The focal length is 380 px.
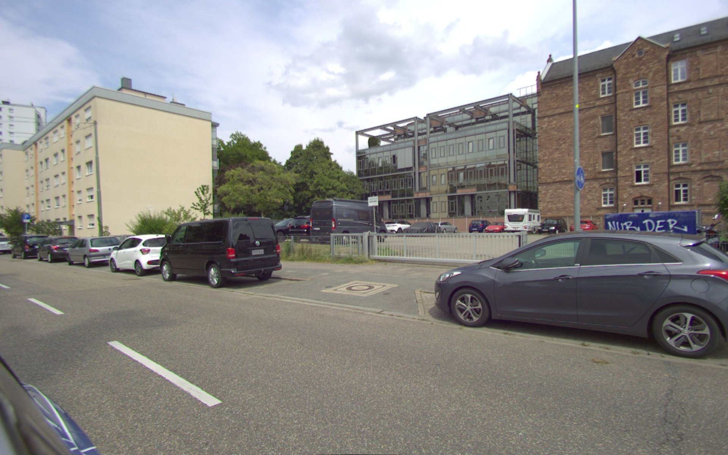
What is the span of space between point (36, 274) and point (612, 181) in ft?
155

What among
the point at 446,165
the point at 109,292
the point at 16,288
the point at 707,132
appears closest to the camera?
the point at 109,292

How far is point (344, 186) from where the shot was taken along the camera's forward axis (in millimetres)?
54269

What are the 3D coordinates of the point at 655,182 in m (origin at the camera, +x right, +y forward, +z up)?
(29.30, 37.34, 4.14)

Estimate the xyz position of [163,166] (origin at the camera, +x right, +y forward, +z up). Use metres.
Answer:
(-22.38, 43.43, 6.71)

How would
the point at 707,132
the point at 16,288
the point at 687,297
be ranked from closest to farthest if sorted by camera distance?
the point at 687,297 < the point at 16,288 < the point at 707,132

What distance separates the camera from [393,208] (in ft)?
193

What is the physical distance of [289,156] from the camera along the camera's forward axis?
61.0m

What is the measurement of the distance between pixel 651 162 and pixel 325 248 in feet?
121

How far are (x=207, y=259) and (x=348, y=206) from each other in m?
11.7

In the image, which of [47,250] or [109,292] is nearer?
[109,292]

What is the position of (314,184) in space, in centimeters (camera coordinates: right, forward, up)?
(-653, 5582, 602)

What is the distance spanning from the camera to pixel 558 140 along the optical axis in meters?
43.5

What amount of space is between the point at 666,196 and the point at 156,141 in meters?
53.6

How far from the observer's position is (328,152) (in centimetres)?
6328

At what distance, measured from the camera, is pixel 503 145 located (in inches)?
1870

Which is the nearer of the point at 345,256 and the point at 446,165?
the point at 345,256

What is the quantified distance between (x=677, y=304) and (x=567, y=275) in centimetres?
116

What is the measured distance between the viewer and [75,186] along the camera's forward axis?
4351 centimetres

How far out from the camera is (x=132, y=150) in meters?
41.0

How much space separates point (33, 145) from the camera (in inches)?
2253

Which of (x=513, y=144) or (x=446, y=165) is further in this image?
(x=446, y=165)

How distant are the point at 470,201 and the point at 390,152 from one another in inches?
605
